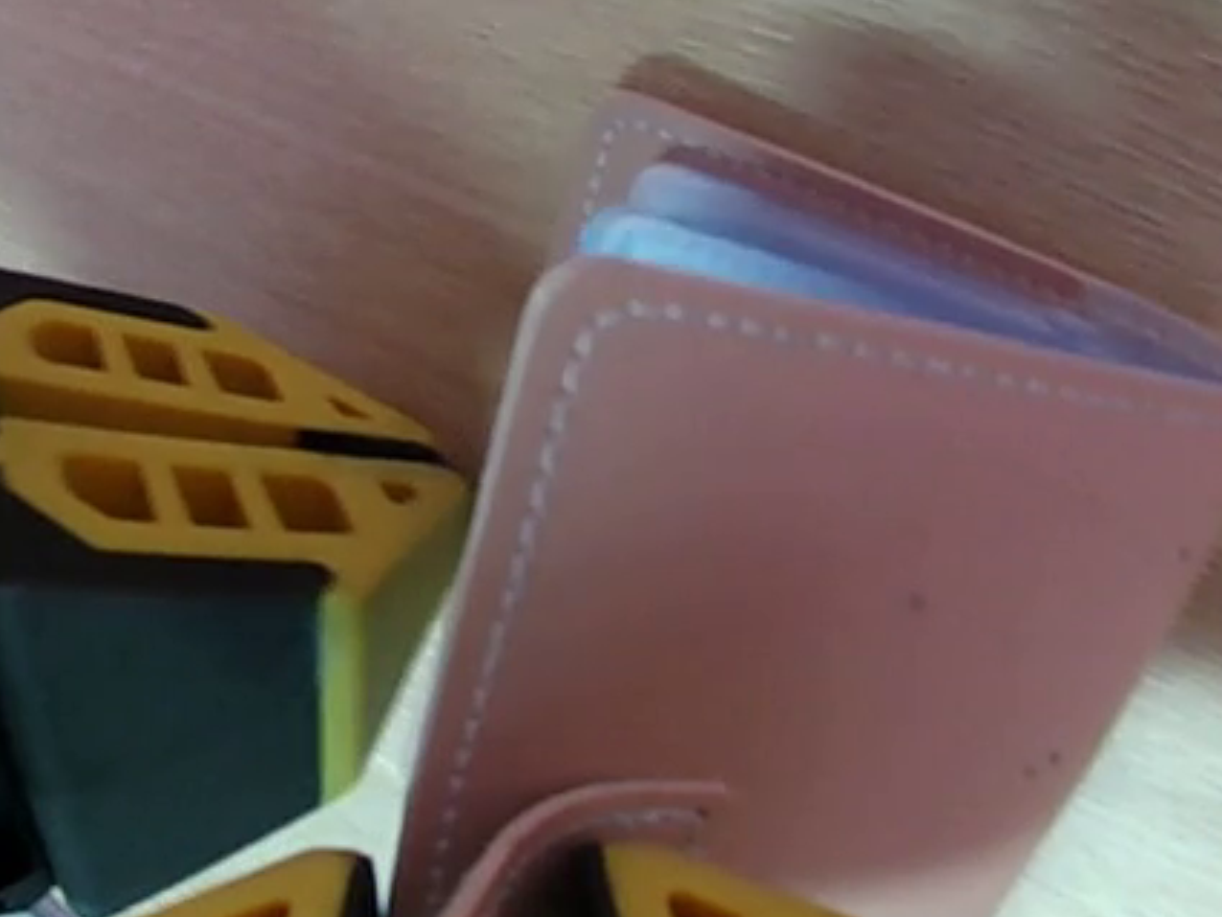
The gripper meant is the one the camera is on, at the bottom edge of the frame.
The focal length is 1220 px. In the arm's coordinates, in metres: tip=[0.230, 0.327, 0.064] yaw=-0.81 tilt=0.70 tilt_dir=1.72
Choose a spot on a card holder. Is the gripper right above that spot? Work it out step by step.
Card holder: at (843, 570)
Spot straight below the gripper: (495, 894)
Offset right in the image ≈ 0.023 m
Offset up in the image ≈ 0.030 m
Image right, in the arm's axes = (cos(yaw), sin(yaw)) = (cos(-0.81), sin(-0.81)) = (0.689, -0.724)
Image up, in the arm's axes = (-sin(yaw), cos(yaw)) = (0.724, 0.689)
Move = offset right × image right + offset up × image up = 0.023 × (0.689, -0.724) + 0.030 × (0.724, 0.689) = (0.038, 0.004) m
Target = tip + move = (0.230, 0.327) + (0.038, 0.004) = (0.268, 0.331) m
Length of the move = √(0.038² + 0.004²) = 0.038 m
Lined up (within 0.02 m)? 0.038 ≥ 0.02, so no
